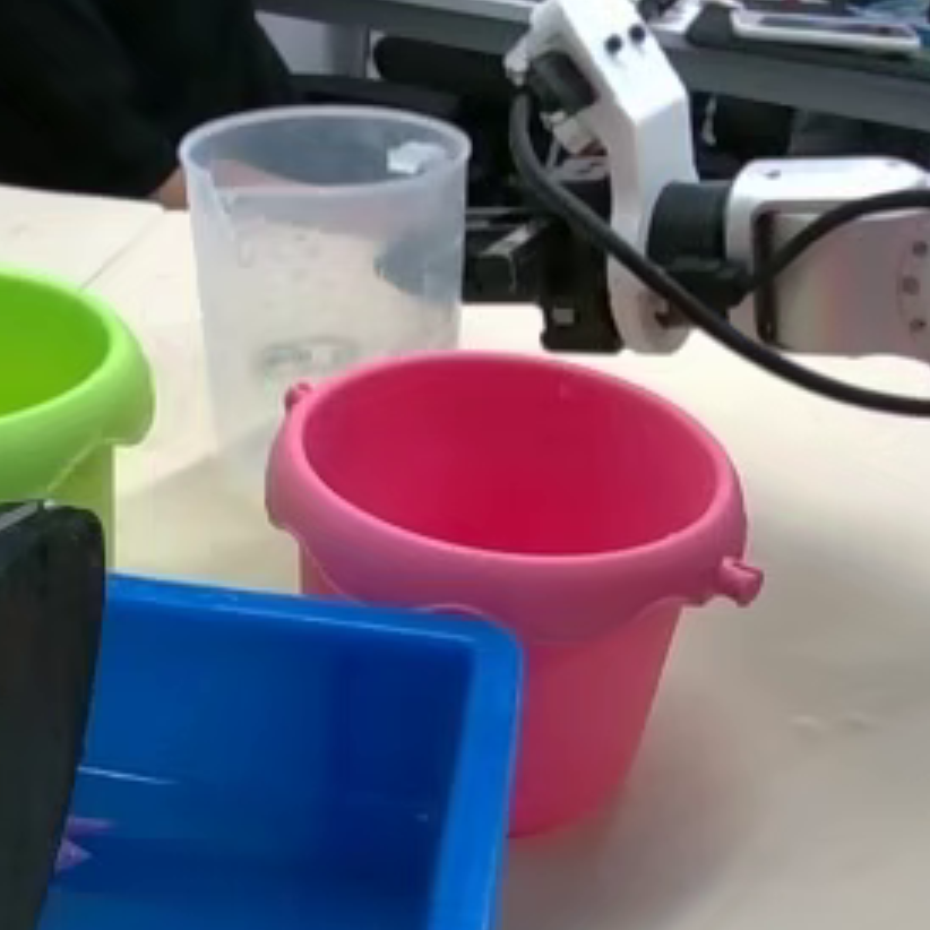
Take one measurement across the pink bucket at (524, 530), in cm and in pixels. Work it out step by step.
True size ≈ 11.6 cm
Endpoints: (383, 364), (658, 687)
Apparent size = √((658 - 383)² + (687 - 364)²) = 424 px
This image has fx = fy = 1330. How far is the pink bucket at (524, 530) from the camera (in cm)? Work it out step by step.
Distance from the camera = focal length × true size / apparent size = 1330 × 11.6 / 424 = 36.4 cm
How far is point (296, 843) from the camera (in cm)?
31.5
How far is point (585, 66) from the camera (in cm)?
42.1
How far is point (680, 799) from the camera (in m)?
0.366
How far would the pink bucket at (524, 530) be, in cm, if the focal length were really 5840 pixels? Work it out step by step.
Distance from the camera = focal length × true size / apparent size = 5840 × 11.6 / 424 = 159.8 cm
